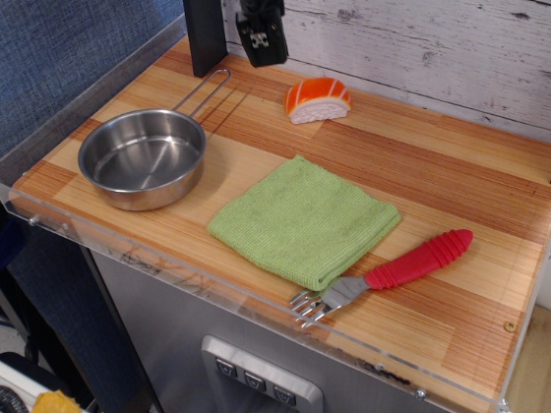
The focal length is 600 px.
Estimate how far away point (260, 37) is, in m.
0.386
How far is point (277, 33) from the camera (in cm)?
39.6
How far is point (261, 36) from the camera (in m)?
0.385
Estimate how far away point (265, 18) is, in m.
0.384
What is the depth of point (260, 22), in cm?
38.0
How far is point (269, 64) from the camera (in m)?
0.430
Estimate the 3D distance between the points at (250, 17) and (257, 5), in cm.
0.9
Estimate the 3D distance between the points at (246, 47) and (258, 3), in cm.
3.9
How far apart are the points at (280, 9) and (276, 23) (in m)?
0.082
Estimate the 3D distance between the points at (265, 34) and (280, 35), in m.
0.016
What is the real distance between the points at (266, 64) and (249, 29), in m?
0.042
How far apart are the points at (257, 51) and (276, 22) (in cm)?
3.7
